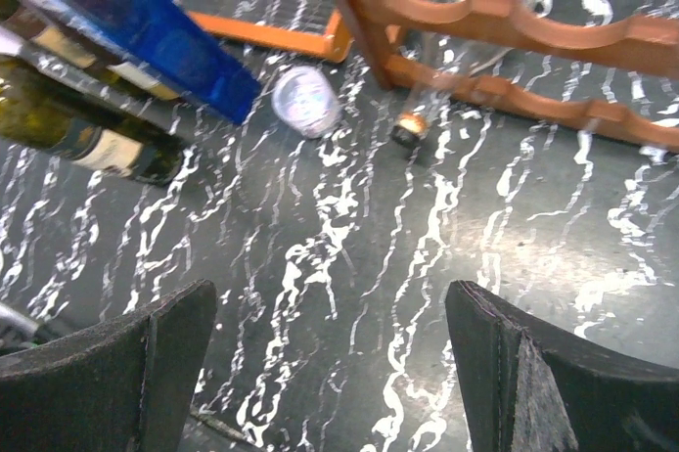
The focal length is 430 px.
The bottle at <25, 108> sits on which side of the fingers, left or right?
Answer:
Left
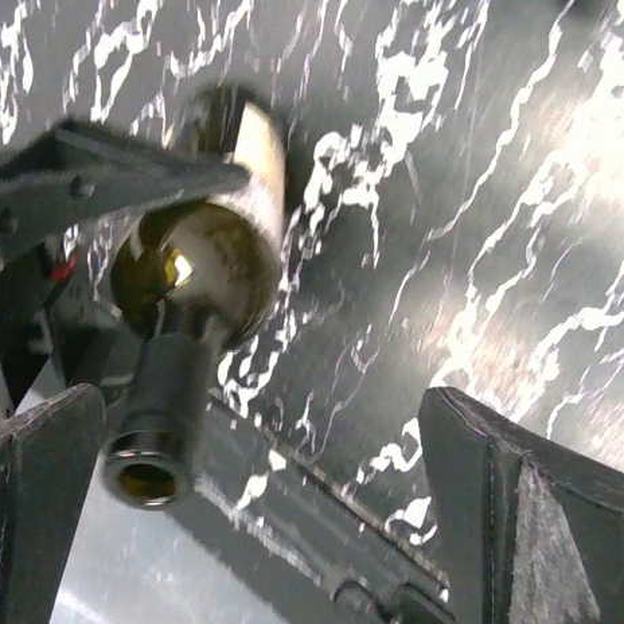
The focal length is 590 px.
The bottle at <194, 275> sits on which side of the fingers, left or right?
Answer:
Left
